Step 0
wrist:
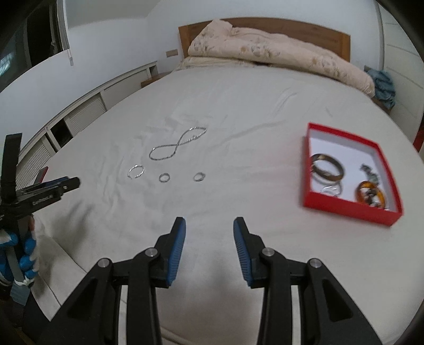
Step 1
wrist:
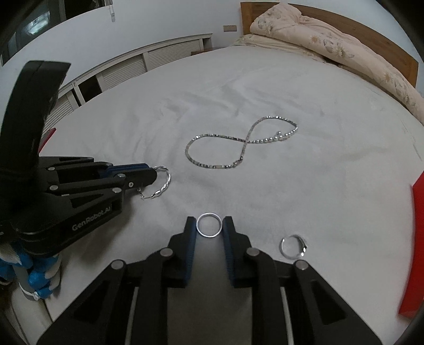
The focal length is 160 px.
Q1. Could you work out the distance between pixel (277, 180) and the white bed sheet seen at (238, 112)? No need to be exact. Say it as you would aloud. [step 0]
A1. two hundred seventy-five millimetres

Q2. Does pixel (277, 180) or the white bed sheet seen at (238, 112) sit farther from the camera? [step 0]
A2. the white bed sheet seen at (238, 112)

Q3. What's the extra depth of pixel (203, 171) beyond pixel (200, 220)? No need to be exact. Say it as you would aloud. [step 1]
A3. thirty-two millimetres

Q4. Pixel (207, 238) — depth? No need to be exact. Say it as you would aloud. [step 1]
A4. one hundred seventeen millimetres

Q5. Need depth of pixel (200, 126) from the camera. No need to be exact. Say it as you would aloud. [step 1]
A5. two hundred eleven millimetres

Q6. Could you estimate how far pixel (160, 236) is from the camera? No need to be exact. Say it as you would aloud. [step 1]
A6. one hundred twenty-two millimetres

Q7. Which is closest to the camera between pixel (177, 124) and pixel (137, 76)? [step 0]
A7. pixel (177, 124)

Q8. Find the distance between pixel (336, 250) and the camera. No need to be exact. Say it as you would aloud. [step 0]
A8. one hundred fifty-five millimetres

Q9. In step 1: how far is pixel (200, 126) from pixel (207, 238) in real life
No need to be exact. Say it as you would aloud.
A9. one hundred forty-nine millimetres

